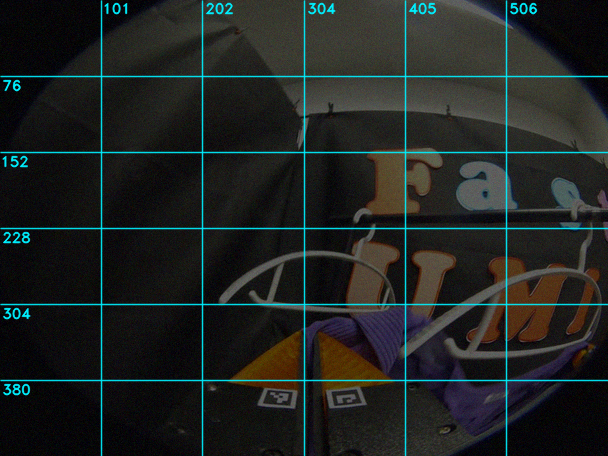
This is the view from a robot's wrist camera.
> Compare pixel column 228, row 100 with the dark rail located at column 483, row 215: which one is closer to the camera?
The dark rail located at column 483, row 215
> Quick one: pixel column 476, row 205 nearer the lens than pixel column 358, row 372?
No
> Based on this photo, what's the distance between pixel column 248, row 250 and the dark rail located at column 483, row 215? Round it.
Roughly 62 centimetres
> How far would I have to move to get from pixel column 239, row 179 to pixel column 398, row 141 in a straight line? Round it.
Roughly 59 centimetres
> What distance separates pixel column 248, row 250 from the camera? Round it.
Roughly 67 centimetres
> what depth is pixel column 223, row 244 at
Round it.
Roughly 56 centimetres
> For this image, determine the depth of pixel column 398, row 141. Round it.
Roughly 70 centimetres
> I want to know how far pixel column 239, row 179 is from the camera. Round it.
Roughly 60 centimetres
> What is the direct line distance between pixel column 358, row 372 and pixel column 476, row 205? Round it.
Roughly 71 centimetres
